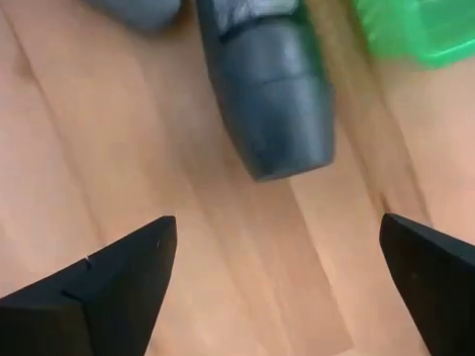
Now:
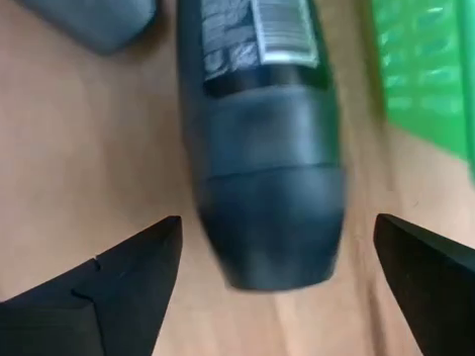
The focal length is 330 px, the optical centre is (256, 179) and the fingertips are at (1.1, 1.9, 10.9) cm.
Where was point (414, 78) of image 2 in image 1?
[373, 9]
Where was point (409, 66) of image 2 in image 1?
[369, 2]
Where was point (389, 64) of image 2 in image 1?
[360, 7]
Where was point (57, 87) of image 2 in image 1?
[122, 69]
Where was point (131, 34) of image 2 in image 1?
[167, 20]
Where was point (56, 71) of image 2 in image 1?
[120, 58]
